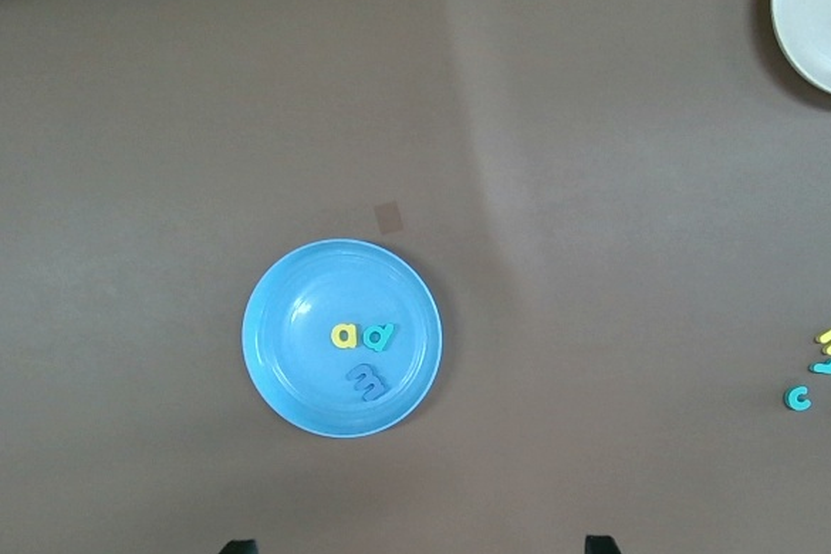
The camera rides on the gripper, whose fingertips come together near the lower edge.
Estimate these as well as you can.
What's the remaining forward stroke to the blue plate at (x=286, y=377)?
15.7 inches

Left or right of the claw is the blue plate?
left

